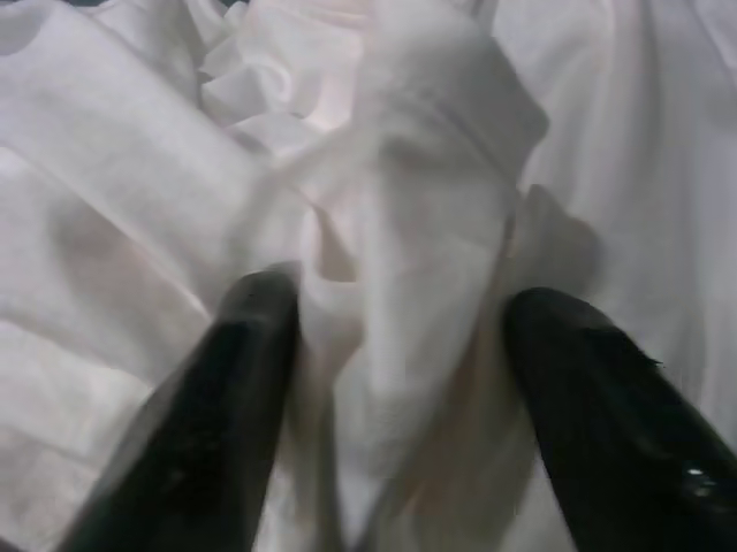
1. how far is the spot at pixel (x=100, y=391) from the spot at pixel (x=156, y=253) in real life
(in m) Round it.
0.03 m
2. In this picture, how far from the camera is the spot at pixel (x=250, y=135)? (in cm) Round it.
12 cm
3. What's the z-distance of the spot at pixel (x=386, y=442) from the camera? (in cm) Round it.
7 cm
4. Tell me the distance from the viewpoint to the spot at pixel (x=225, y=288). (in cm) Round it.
10 cm
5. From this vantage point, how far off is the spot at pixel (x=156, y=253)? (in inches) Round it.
4 in
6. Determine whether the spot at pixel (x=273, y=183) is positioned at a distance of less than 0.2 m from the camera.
Yes
